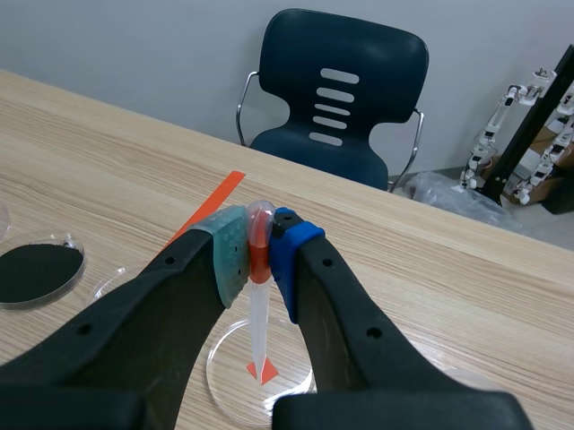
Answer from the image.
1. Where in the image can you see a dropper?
(x=260, y=309)
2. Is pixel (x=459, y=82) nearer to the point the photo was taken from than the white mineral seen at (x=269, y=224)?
Not in this picture
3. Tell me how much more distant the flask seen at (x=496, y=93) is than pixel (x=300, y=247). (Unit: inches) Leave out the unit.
Not in this picture
